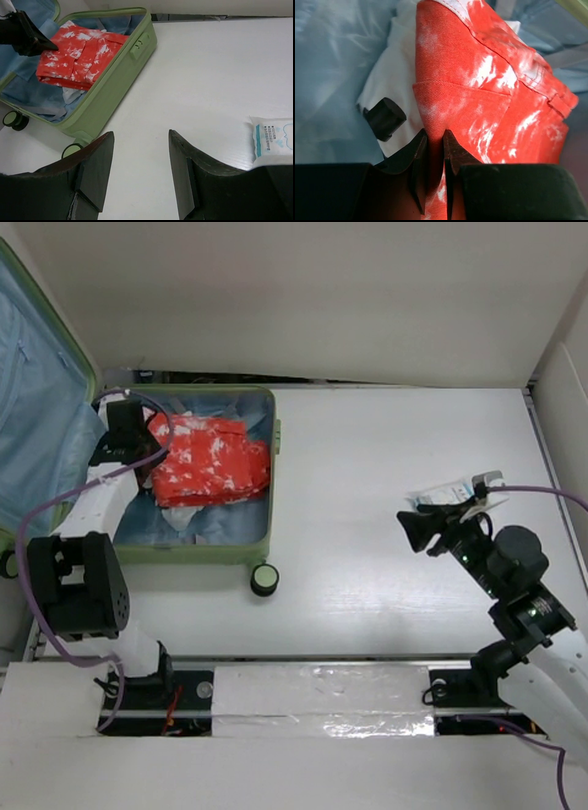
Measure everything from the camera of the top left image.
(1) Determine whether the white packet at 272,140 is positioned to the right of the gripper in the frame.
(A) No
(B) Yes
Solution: B
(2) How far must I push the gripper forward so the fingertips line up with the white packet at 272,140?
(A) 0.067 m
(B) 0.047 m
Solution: A
